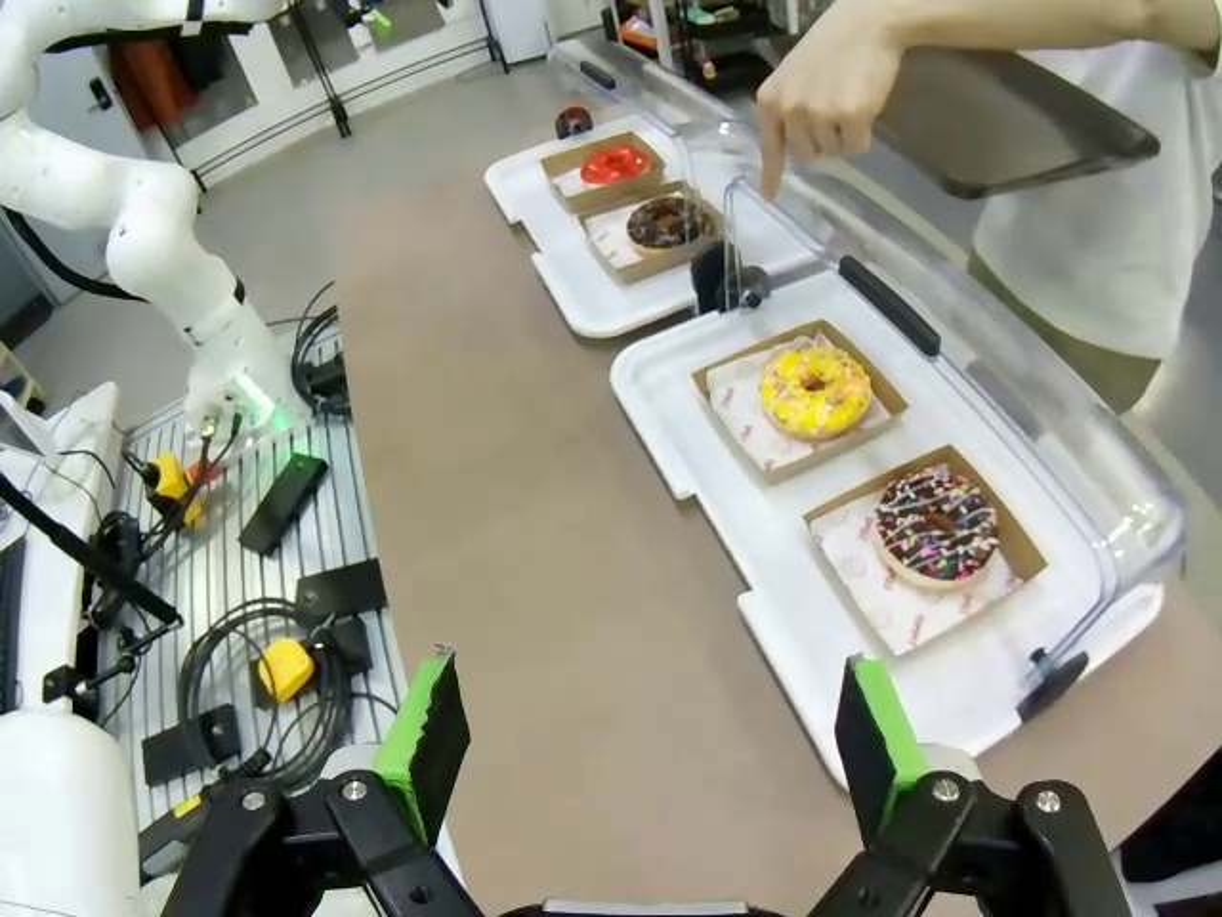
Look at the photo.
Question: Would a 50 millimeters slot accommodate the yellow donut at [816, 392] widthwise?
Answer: No.

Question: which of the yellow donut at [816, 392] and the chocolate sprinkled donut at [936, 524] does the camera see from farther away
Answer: yellow donut

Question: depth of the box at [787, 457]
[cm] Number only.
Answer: 56.3

